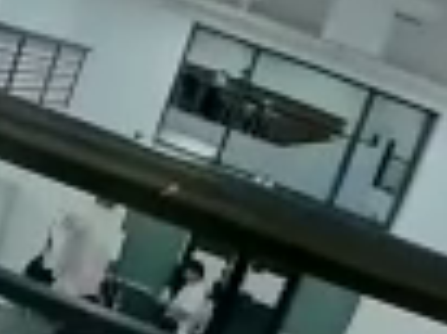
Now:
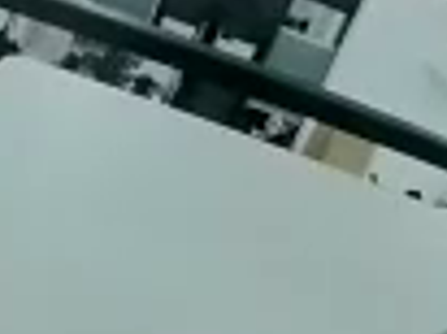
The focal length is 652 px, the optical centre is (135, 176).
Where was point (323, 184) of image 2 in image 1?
out of view
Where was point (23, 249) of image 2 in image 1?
out of view
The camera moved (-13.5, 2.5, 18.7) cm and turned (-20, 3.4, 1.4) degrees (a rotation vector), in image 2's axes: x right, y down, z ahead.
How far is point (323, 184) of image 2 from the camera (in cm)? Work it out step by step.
Same point in image 1: out of view, so can't triangulate
Estimated depth ≈ 53.8 cm
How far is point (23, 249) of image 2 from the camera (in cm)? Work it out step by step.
Same point in image 1: out of view, so can't triangulate
Estimated depth ≈ 33.9 cm
